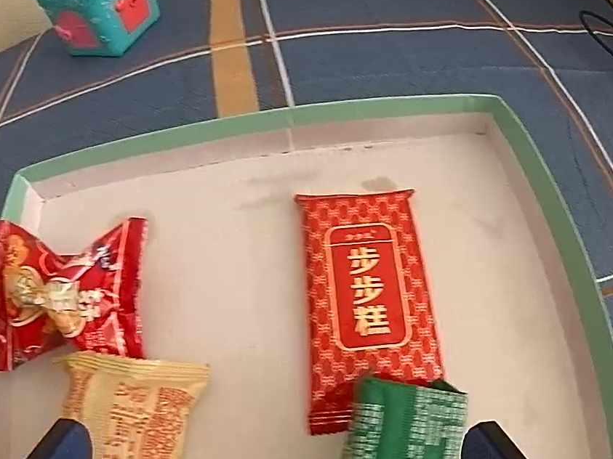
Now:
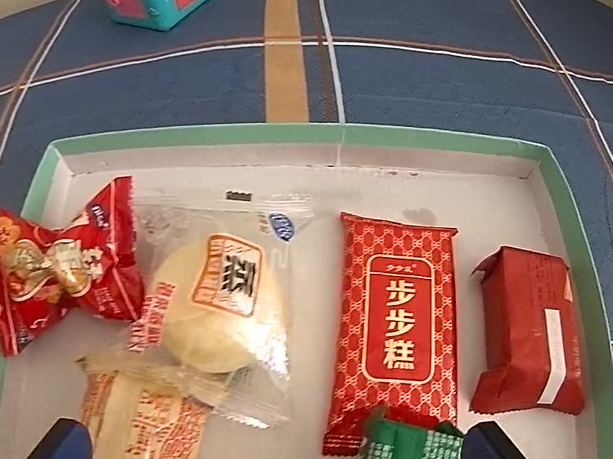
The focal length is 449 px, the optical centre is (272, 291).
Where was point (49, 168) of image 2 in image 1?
[19, 196]
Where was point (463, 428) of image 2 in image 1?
[451, 387]
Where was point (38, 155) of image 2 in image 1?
[7, 186]
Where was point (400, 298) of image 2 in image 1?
[364, 265]
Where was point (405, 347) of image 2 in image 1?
[376, 312]
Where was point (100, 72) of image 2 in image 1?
[62, 103]
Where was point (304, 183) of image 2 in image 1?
[260, 172]
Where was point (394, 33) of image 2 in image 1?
[336, 20]
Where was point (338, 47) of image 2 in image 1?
[282, 42]
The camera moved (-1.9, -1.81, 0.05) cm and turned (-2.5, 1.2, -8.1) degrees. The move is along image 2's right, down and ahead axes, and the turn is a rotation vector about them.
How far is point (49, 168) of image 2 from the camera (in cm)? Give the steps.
In image 1: (19, 196)
Lens distortion: too large to triangulate
Depth: about 23.0 cm
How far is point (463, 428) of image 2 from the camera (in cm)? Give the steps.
In image 1: (451, 387)
Lens distortion: too large to triangulate
Depth: about 18.4 cm
